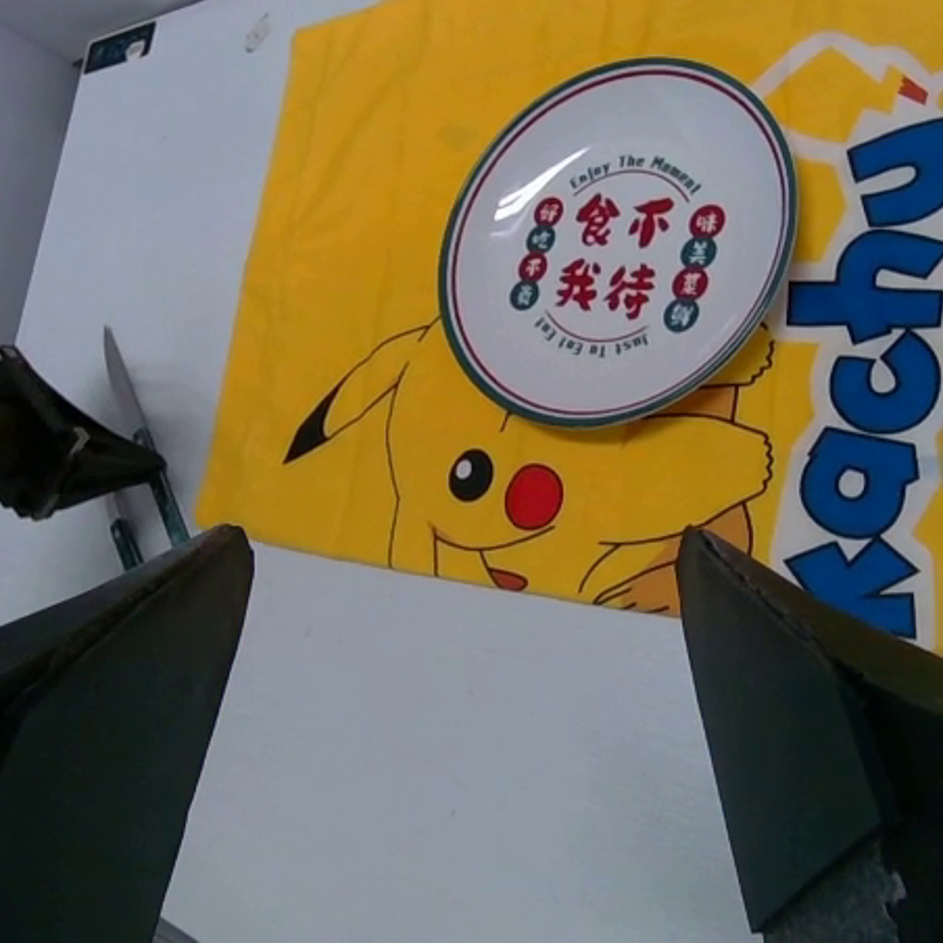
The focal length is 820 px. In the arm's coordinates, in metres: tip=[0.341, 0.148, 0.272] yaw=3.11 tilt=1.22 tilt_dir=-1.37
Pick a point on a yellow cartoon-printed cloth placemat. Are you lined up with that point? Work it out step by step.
Yellow cartoon-printed cloth placemat: at (935, 432)
Where the gripper would land, going straight down: (793, 624)
Offset right in the picture ≈ 0.066 m
Offset up in the picture ≈ 0.076 m
Picture right, in the arm's axes = (cos(yaw), sin(yaw)) = (cos(3.11), sin(3.11)) = (-1.000, 0.032)
Picture up, in the arm's axes = (-sin(yaw), cos(yaw)) = (-0.032, -1.000)
Move = offset right * picture right + offset up * picture up = 0.066 * (-1.000, 0.032) + 0.076 * (-0.032, -1.000) = (-0.068, -0.074) m
Target = tip + move = (0.341, 0.148) + (-0.068, -0.074) = (0.273, 0.074) m
Distance to move = sqrt((-0.068)^2 + (-0.074)^2) = 0.100 m
Lined up (within 0.02 m)? 0.100 >= 0.02, so no
